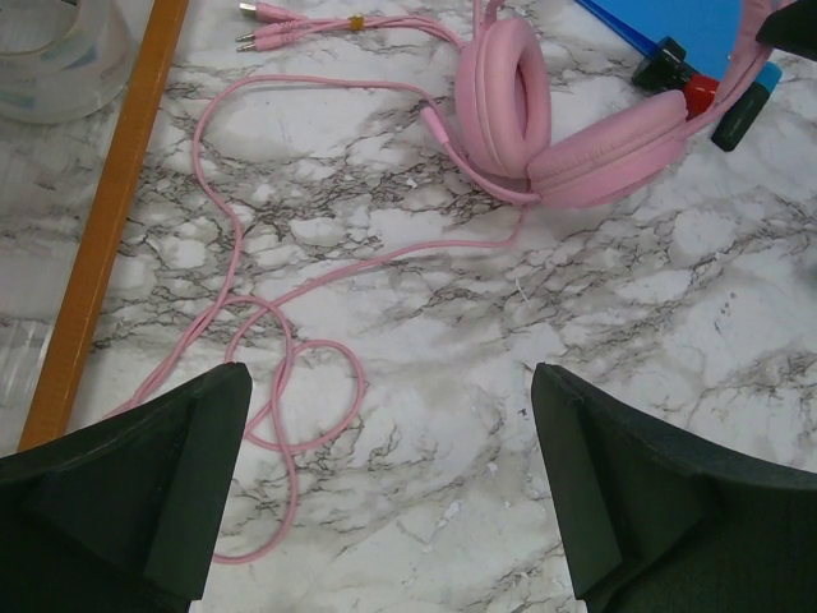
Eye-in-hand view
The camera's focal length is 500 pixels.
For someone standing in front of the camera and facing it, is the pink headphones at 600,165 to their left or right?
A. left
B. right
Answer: A
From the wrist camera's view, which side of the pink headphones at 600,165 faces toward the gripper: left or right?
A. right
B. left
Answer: B
